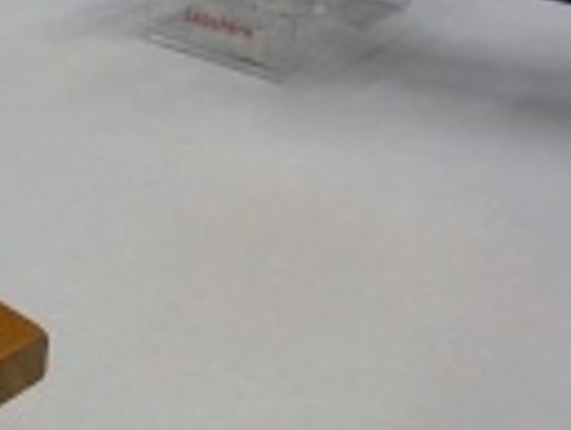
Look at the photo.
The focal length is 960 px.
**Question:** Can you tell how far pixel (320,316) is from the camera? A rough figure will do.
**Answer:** 0.30 metres.

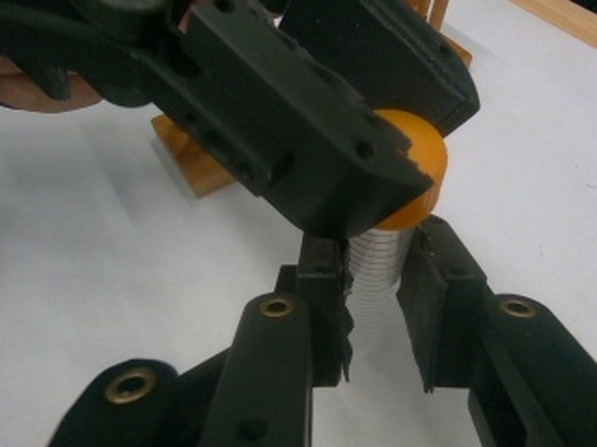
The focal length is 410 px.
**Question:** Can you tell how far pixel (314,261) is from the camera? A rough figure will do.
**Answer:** 0.08 metres.

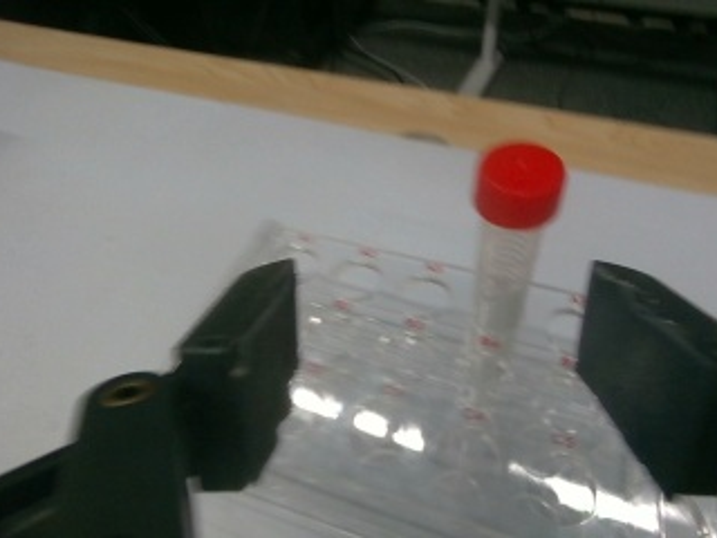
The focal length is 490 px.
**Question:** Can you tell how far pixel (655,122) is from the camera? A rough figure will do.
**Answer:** 1.34 metres.

